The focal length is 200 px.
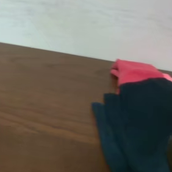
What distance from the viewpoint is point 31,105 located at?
0.380 metres

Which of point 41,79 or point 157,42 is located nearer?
point 41,79

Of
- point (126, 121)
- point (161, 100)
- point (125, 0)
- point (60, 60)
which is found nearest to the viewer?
point (126, 121)

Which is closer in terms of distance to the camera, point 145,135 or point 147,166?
point 147,166

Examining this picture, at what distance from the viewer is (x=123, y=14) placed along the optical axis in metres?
0.527

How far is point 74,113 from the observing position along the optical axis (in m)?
0.380

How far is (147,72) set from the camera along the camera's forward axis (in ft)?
1.538

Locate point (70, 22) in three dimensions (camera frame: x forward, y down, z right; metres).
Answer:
(0.551, -0.178, -0.044)

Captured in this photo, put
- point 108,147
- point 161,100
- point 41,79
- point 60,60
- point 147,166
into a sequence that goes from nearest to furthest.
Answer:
point 147,166
point 108,147
point 161,100
point 41,79
point 60,60

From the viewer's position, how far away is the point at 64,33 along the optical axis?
56.8cm

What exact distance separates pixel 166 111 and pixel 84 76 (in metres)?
0.215

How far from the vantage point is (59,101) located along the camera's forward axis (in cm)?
40.4

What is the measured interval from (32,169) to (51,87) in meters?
0.208

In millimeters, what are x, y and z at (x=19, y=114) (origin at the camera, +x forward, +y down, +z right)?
(353, 52, -121)

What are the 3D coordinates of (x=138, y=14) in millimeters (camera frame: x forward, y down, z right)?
(524, -188, 137)

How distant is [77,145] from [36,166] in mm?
72

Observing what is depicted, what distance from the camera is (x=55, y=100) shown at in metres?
0.406

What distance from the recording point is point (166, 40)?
55.2 centimetres

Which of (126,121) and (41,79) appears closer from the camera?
(126,121)

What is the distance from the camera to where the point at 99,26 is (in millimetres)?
549

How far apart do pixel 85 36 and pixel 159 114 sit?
31.1 centimetres

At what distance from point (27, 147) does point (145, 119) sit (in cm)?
20.1

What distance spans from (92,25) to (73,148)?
1.179 feet
